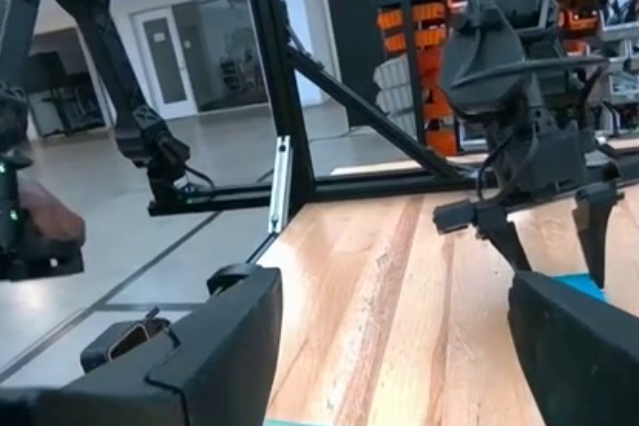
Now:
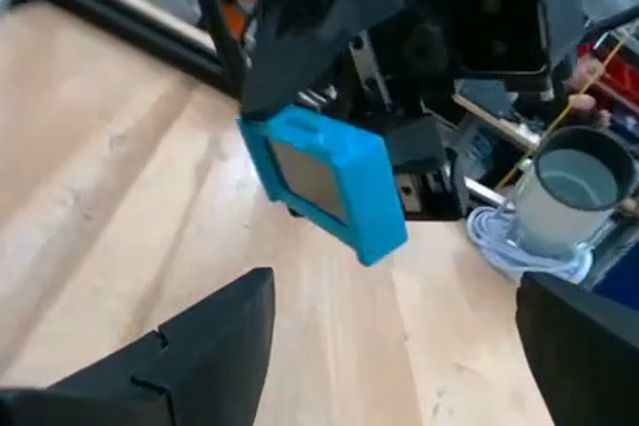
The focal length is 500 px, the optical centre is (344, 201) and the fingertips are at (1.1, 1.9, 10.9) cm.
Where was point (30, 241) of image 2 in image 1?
[354, 337]
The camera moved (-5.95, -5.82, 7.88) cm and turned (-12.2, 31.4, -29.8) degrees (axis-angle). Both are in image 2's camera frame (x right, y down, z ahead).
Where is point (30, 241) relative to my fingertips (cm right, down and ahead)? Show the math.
In image 1: (354, 337)
Lens distortion: small
Corrected for the turn = (354, 337) rotated by (12.2, -31.4, 29.8) degrees = (14, 150)
Shift in y = 150 − 241 = -91 px
Pixels from centre = 150 − 201 = -51 px
Depth = (focal length × move down − pixels from centre × move ahead) / shift = (500 × (-5.82) − (-51) × 7.88) / (-91) = (-2910 − (-401.88)) / (-91) = -2508.12 / (-91) = 27.6 cm
Right of the camera ≈ -17.6 cm
Down from the camera ≈ 2.3 cm
Offset = (right, down, depth) − fingertips = (-17.6, 2.3, 27.6) − (1.1, 1.9, 10.9) = (-18.7, 0.4, 16.7) cm
Would the fingertips close on that exact spot? no
